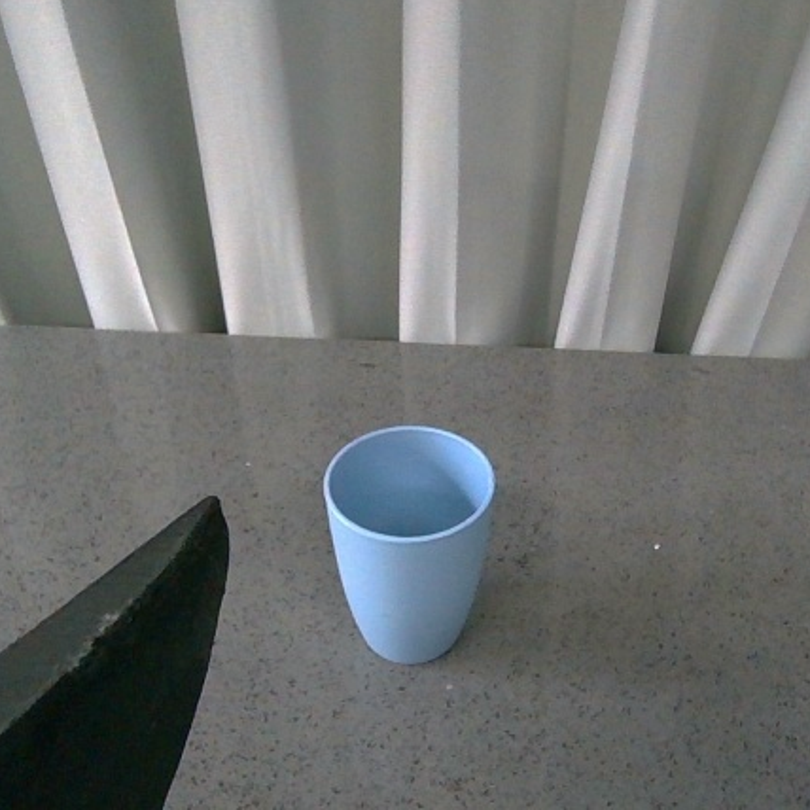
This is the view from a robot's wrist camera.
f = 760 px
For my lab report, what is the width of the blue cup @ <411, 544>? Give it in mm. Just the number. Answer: 72
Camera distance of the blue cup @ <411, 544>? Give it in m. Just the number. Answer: 0.310
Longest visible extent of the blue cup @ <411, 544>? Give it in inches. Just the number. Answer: 4.6
